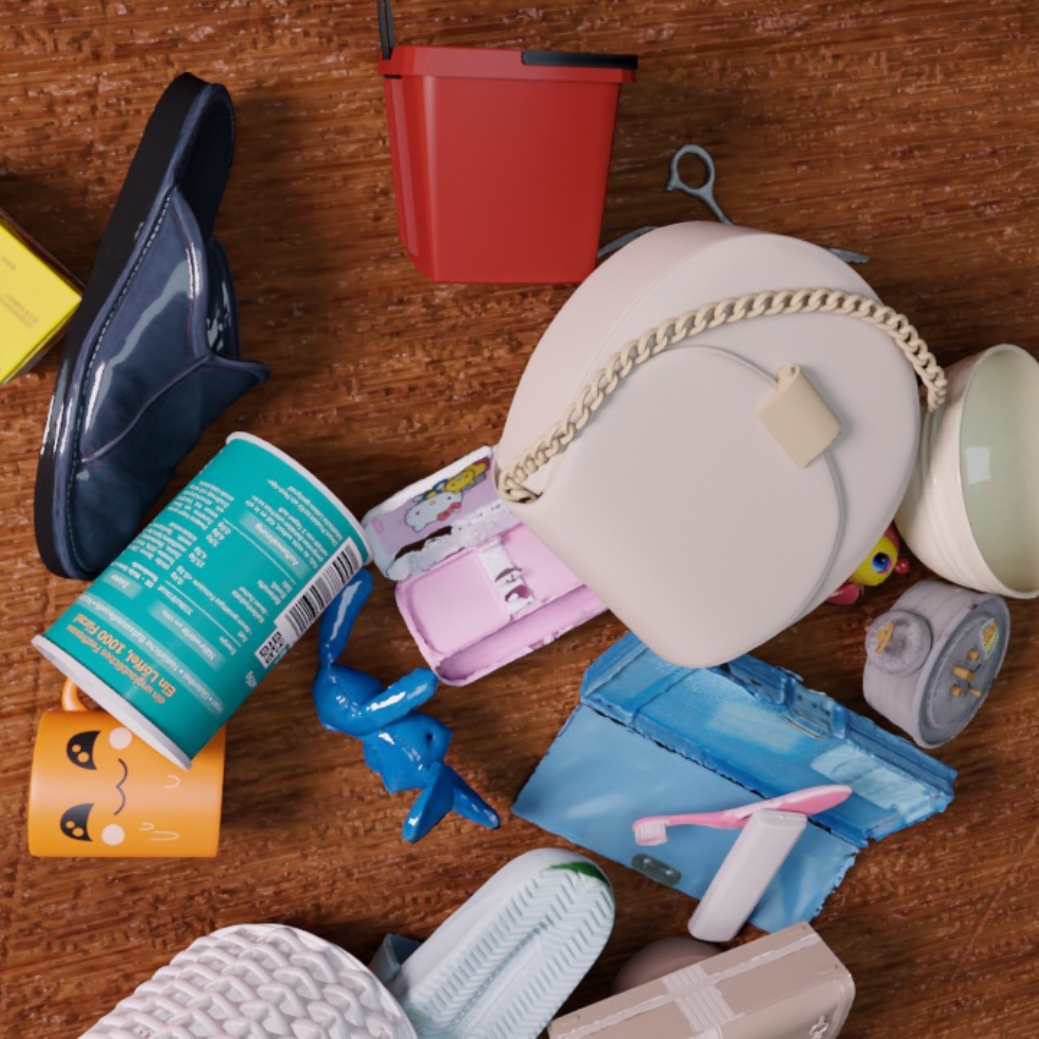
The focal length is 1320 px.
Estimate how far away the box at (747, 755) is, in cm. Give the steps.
Edges: (592, 662), (925, 820)
Physical size ~ 23.2 cm
Apparent size = sqrt((925 - 592)**2 + (820 - 662)**2) = 369 px
Depth = focal length * physical size / apparent size = 1320 * 23.2 / 369 = 83.0 cm
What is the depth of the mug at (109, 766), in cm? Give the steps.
Edges: (30, 768), (223, 768)
Physical size ~ 10.6 cm
Apparent size = 223 - 30 = 193 px
Depth = focal length * physical size / apparent size = 1320 * 10.6 / 193 = 72.5 cm
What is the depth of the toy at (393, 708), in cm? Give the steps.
Edges: (342, 589), (496, 828)
Physical size ~ 16.0 cm
Apparent size = sqrt((496 - 342)**2 + (828 - 589)**2) = 284 px
Depth = focal length * physical size / apparent size = 1320 * 16.0 / 284 = 74.4 cm
